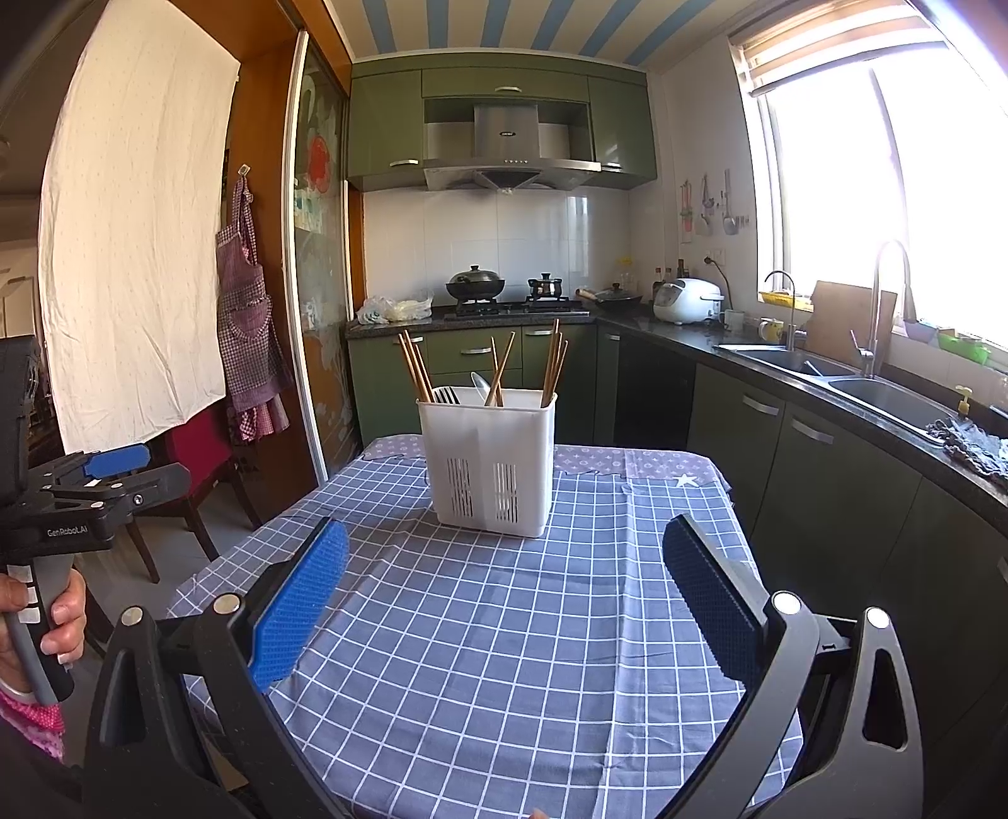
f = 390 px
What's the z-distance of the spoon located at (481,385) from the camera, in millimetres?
422 mm
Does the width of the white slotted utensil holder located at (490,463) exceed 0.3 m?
no
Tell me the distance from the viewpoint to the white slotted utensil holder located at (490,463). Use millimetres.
407 mm
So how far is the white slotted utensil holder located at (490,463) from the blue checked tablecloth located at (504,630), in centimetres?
17.3 cm
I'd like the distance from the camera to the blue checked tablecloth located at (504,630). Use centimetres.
30.4 cm
